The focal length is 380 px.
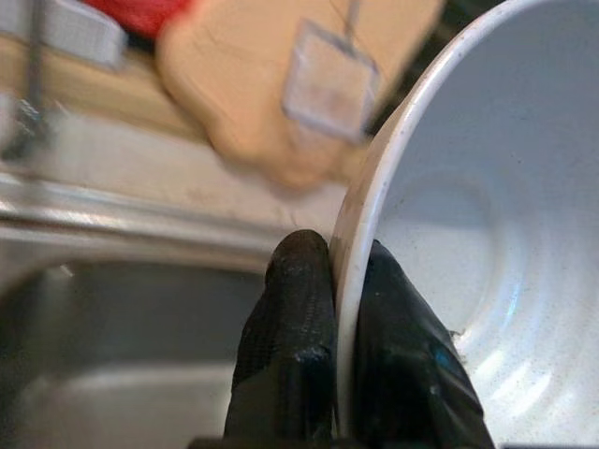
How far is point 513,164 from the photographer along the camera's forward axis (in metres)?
0.13

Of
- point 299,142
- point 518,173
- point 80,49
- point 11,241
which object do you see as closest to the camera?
point 518,173

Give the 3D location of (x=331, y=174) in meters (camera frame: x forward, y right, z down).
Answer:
(0.539, 0.041, -0.073)

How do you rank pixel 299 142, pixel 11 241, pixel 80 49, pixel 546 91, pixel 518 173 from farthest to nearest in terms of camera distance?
pixel 299 142, pixel 80 49, pixel 11 241, pixel 518 173, pixel 546 91

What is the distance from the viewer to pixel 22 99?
323 millimetres

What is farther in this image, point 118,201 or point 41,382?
point 118,201

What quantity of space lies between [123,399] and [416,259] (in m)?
0.39

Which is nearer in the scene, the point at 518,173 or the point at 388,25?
the point at 518,173

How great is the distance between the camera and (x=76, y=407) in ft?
1.19

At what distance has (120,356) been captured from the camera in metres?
0.40

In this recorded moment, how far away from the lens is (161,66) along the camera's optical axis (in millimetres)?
410

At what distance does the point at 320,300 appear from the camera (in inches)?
2.47

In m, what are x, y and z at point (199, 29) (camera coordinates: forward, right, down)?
(0.400, -0.110, -0.210)

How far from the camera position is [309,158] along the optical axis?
500mm

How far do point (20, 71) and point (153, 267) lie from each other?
0.678 ft

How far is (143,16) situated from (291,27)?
163mm

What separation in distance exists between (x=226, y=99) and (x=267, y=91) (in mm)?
50

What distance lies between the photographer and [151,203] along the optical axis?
0.45 meters

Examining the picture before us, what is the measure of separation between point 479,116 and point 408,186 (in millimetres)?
29

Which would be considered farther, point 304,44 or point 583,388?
point 304,44

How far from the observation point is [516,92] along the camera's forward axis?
0.11 m

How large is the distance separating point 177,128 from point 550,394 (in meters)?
0.42

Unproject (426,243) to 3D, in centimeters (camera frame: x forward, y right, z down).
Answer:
(12.9, 4.2, 0.6)
